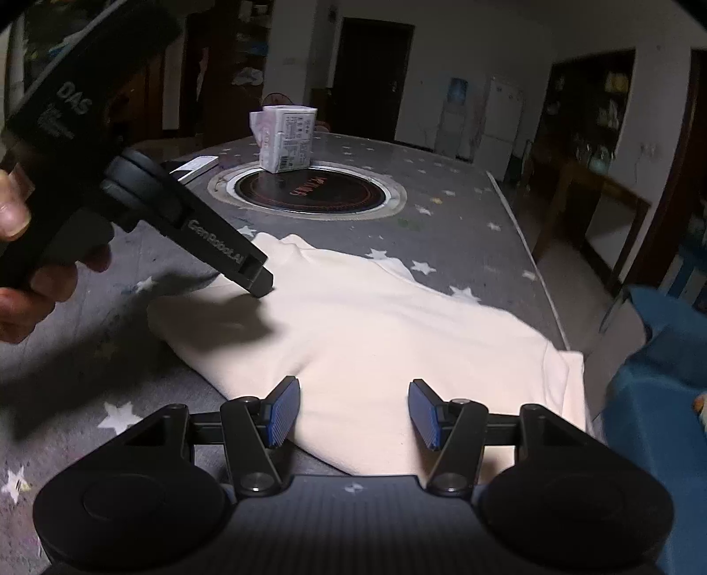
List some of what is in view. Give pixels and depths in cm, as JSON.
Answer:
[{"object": "cream garment", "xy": [376, 327], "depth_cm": 20.1}]

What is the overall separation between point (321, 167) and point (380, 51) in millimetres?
4533

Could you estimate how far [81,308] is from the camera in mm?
200

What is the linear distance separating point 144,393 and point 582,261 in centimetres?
302.0

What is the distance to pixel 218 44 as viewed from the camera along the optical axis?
2.60 meters

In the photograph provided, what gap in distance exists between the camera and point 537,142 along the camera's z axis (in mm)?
3626

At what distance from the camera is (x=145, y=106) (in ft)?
10.46

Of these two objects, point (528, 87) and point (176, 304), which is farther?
point (528, 87)

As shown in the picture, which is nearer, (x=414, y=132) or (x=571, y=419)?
(x=571, y=419)

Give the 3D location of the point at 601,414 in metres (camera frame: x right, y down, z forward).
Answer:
(0.764, 0.333, 0.756)

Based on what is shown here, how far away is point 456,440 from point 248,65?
4.41m

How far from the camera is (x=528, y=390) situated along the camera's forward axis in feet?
0.57

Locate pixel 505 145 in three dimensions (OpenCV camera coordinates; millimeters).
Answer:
(2022, -2132, 3654)

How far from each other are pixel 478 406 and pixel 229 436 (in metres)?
0.07

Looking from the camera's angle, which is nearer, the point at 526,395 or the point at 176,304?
the point at 526,395

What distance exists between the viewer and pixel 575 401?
0.593 ft

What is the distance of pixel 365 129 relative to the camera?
429.7cm

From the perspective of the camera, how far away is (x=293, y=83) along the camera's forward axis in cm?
339.7
